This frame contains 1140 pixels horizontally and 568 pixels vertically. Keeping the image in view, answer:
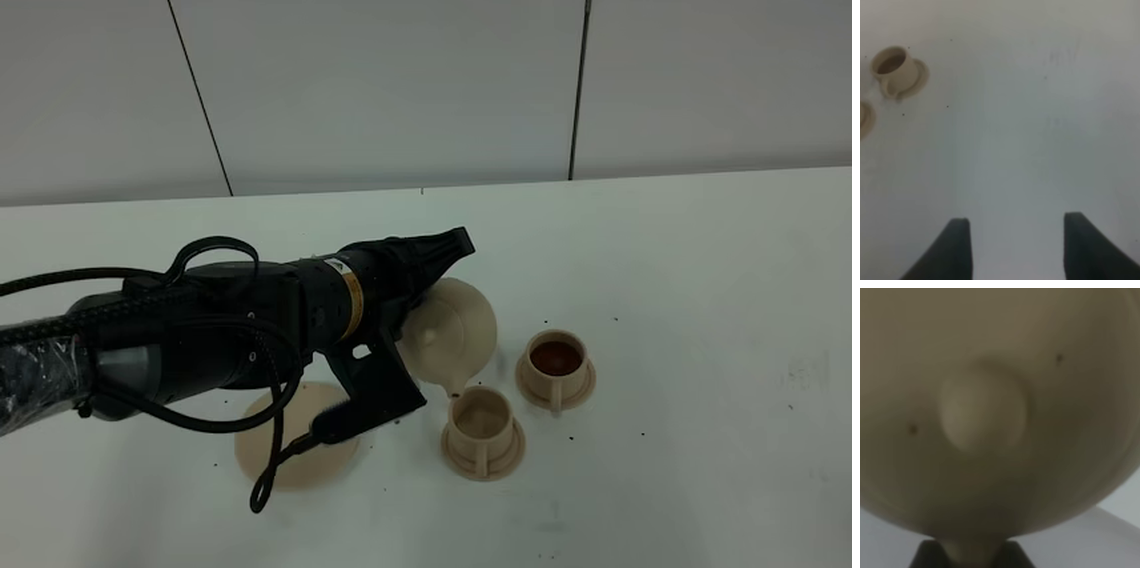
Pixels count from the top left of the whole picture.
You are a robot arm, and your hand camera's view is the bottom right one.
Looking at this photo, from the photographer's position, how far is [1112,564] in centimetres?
44.1

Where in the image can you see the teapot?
(983, 406)

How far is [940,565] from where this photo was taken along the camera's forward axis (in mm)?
96

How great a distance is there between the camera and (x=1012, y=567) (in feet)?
0.317

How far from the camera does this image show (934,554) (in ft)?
0.332

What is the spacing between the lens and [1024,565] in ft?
0.321

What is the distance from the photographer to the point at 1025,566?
3.83 inches
